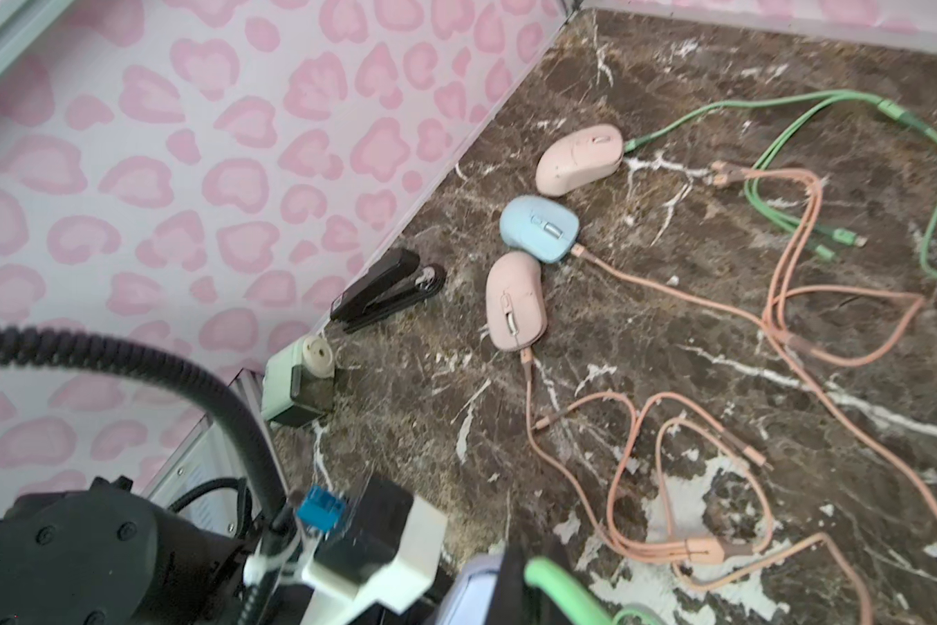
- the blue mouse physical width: 57 millimetres
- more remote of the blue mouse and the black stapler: The black stapler
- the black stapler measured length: 131 millimetres
